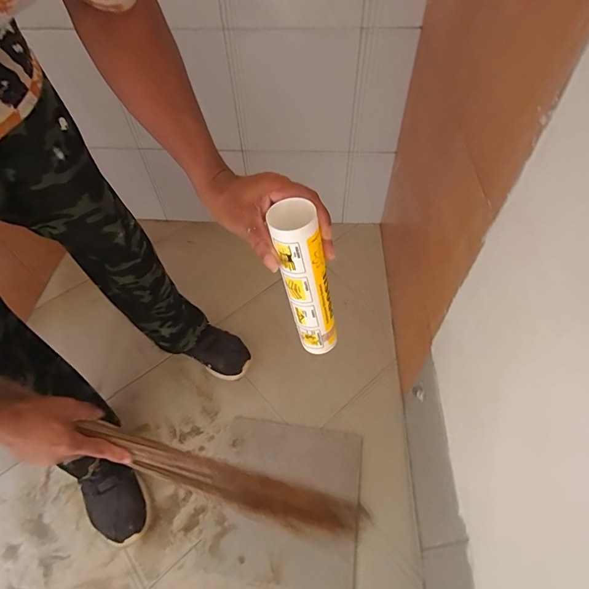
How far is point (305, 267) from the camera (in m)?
0.425
